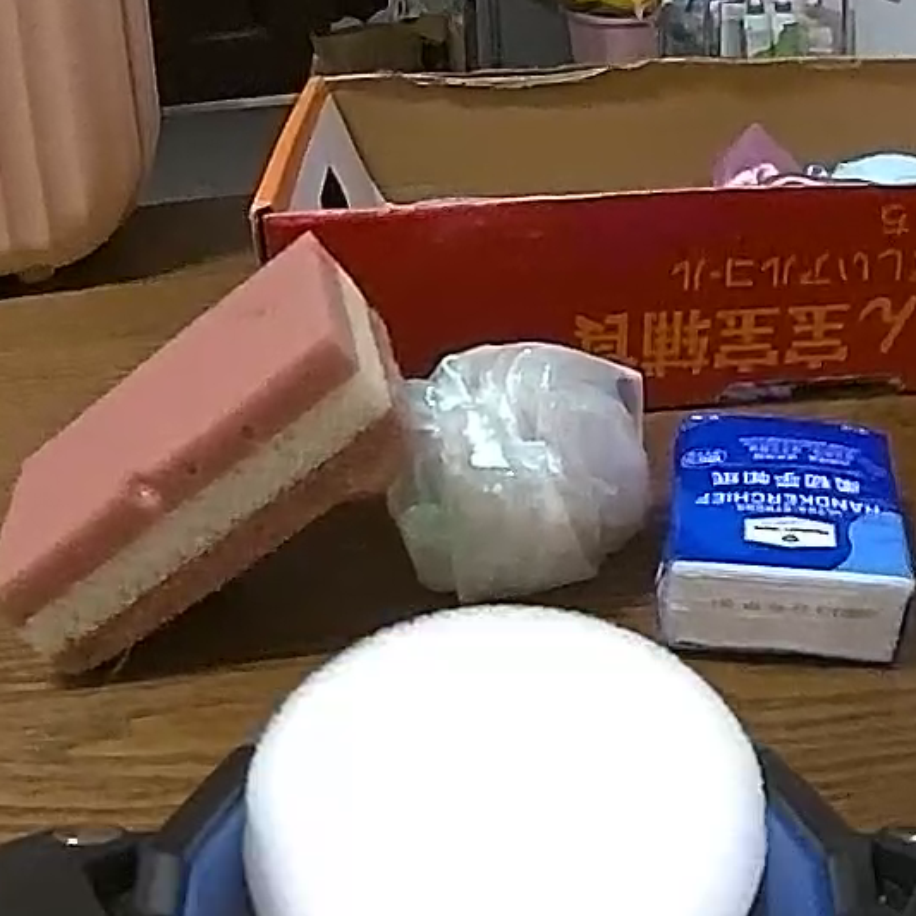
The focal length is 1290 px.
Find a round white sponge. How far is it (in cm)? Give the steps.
Position in the image: (502, 827)
Opposite edges: (246, 867), (765, 867)
Apparent size = 765 − 246 = 519 px
Actual size ≈ 5.1 cm
Distance = focal length × actual size / apparent size = 1290 × 5.1 / 519 = 12.7 cm
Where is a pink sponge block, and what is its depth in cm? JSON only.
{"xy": [191, 464], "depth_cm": 26.0}
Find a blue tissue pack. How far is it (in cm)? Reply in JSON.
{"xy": [782, 533], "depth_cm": 27.5}
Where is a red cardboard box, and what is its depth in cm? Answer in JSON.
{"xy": [758, 310], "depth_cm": 37.7}
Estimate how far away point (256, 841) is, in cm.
12.4
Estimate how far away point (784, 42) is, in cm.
190.9
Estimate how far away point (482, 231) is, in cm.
35.8
